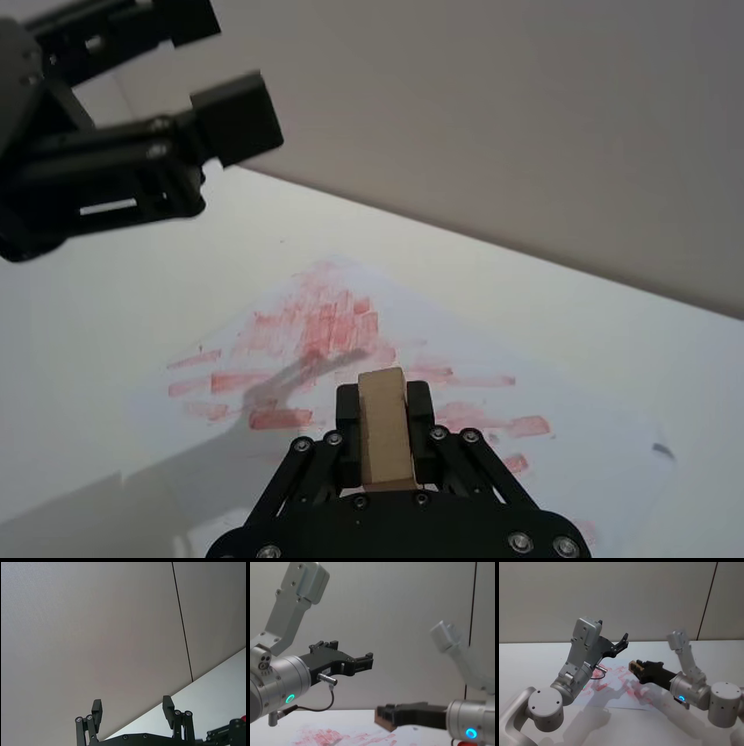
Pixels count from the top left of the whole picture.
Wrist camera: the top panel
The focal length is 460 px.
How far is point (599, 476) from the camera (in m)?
0.233
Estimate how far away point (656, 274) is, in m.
0.324
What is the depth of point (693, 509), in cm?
21.5
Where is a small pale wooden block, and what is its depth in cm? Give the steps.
Position in the image: (386, 428)
Edges: (360, 433), (407, 427)
Size in pixels = √((407 - 360)² + (433 - 427)²) = 47 px
Real size ≈ 1.6 cm
Depth = focal length × real size / size in pixels = 460 × 1.6 / 47 = 15.7 cm
